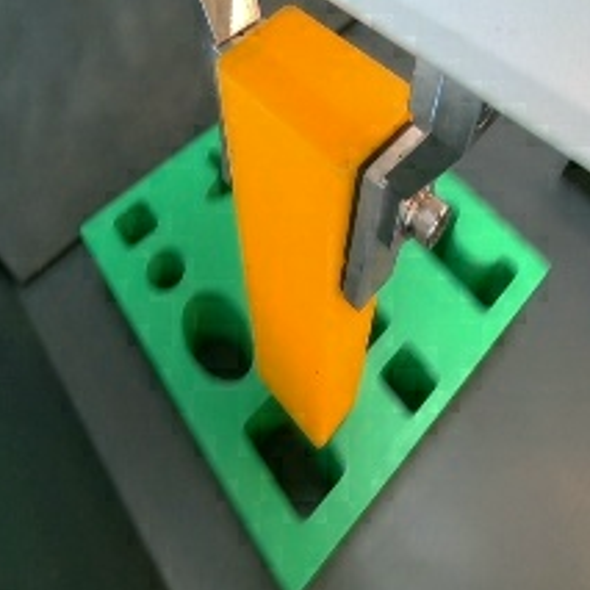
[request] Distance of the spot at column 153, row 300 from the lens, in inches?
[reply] That's 10.8 in.
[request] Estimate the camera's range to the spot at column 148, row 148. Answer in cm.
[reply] About 37.6 cm.
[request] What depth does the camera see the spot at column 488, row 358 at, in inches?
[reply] Roughly 12.6 in from the viewpoint.
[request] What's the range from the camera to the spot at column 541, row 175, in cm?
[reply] Depth: 39.7 cm.
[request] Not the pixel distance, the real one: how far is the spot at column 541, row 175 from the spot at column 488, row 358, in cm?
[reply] It comes to 16.0 cm.
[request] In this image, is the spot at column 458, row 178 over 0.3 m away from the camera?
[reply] Yes
